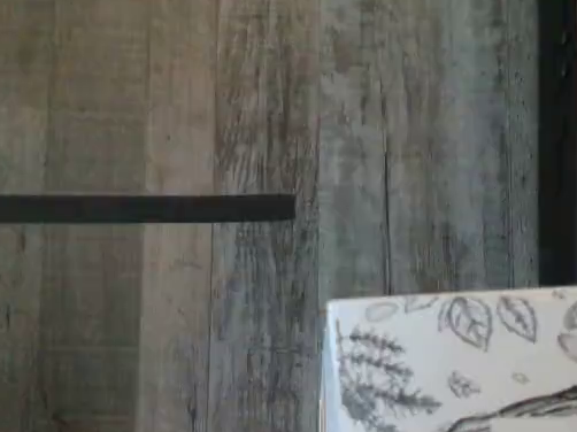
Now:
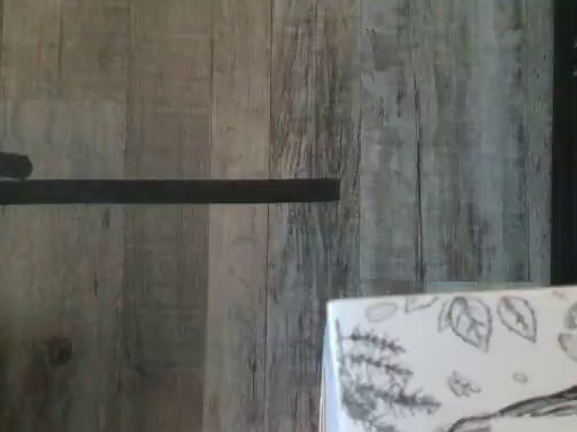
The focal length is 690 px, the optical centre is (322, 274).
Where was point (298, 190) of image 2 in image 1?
[249, 207]
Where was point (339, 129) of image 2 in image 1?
[294, 138]
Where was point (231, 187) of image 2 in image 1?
[169, 205]
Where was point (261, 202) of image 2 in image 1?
[206, 222]
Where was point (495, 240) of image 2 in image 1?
[475, 265]
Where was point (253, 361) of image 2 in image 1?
[193, 406]
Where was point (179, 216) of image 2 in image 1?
[108, 238]
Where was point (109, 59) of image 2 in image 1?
[30, 58]
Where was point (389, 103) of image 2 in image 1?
[351, 110]
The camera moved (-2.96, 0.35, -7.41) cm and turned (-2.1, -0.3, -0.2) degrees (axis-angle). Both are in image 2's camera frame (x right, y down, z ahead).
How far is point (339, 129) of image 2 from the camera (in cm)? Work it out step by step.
In image 1: (294, 138)
Lens distortion: small
Without the rotation = (294, 138) rotated by (2.1, 0.3, 0.2) degrees = (298, 111)
Parallax in x = 298 - 339 = -41 px
Pixels from centre = 298 - 322 = -24 px
Depth = (focal length * move right - pixels from centre * move ahead) / parallax = (690 * (-2.96) - (-24) * (-7.41)) / (-41) = (-2042.4 - 177.84) / (-41) = -2220.24 / (-41) = 54.2 cm
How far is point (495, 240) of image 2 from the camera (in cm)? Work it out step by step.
In image 1: (475, 265)
Lens distortion: small
Without the rotation = (475, 265) rotated by (2.1, 0.3, 0.2) degrees = (479, 240)
Parallax in x = 479 - 495 = -16 px
Pixels from centre = 479 - 322 = 157 px
Depth = (focal length * move right - pixels from centre * move ahead) / parallax = (690 * (-2.96) - 157 * (-7.41)) / (-16) = (-2042.4 - (-1163.37)) / (-16) = -879.03 / (-16) = 54.9 cm
